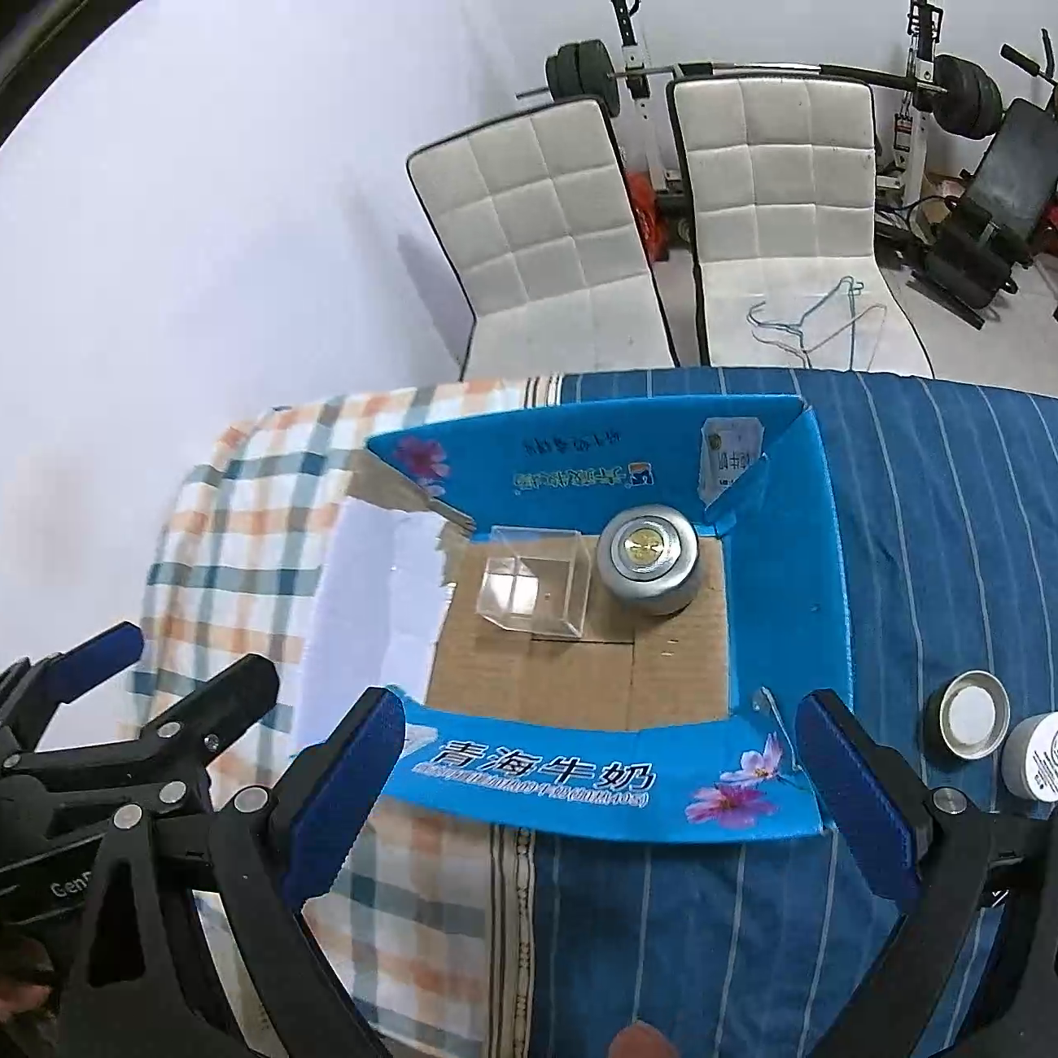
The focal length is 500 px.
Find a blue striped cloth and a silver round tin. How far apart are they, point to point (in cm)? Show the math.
Blue striped cloth: at (998, 534), depth ≈ 31.7 cm
Silver round tin: at (649, 567), depth ≈ 31.8 cm
Difference in the image plane ≈ 30.1 cm
Depth difference = 31.8 − 31.7 = 0.1 cm
Total distance = √(difference in the image plane² + depth difference²) = √(30.1² + 0.1²) = 30.1 cm
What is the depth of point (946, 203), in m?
1.05
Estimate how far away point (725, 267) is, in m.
0.89
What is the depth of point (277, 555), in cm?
48.3
